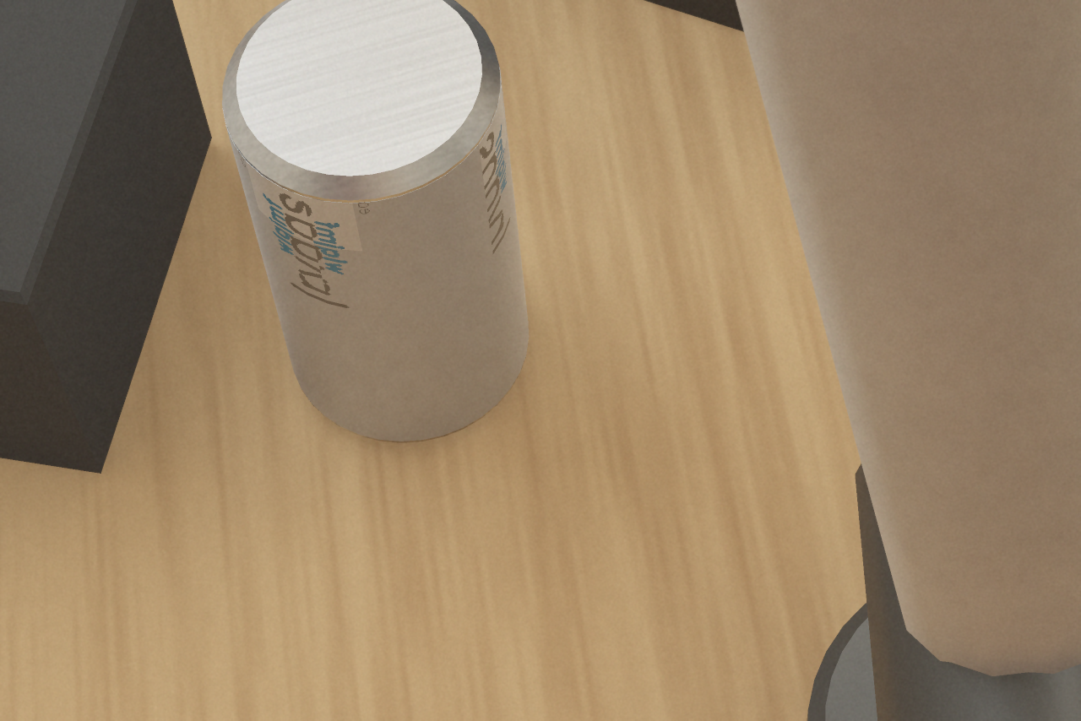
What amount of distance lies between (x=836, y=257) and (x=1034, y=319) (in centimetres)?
3.2

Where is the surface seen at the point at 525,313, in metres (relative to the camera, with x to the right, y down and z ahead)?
(-0.004, -0.013, 0.657)

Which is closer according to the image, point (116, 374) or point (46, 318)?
point (46, 318)

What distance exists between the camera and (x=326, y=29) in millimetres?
579

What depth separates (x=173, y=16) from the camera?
66.3cm

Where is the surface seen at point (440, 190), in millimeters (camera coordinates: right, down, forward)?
(-23, -39, 564)

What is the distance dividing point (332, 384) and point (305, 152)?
0.09m

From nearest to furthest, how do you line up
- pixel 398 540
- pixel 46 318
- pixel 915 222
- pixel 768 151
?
pixel 915 222, pixel 46 318, pixel 398 540, pixel 768 151

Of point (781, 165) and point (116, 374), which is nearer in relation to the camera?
point (781, 165)

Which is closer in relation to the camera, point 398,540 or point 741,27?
point 398,540

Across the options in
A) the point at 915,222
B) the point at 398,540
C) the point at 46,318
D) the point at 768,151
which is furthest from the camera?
the point at 768,151

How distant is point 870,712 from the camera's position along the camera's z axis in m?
0.57

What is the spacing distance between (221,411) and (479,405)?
0.07 meters

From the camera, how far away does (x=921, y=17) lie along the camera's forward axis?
305 millimetres

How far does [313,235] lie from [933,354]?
9.06 inches

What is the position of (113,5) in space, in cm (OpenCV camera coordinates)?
(-11.0, -9.2, 62.9)

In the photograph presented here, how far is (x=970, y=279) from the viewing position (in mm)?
356

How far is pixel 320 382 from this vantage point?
2.107 feet

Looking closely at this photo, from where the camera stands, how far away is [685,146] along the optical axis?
2.314 ft

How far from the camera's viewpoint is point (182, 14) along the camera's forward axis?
74.1 cm

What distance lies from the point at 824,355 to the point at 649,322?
49mm

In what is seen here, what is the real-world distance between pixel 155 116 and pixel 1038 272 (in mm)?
354

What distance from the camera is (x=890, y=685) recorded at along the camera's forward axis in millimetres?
504
